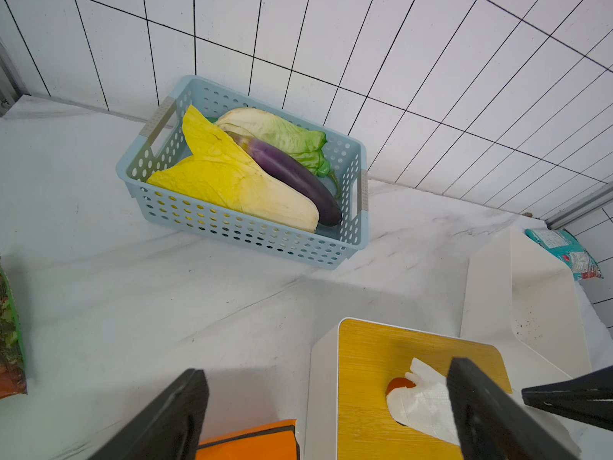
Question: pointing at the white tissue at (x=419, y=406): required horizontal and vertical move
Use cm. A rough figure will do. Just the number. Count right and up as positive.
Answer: [9, -14]

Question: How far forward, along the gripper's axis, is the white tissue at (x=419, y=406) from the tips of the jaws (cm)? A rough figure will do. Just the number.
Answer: 7

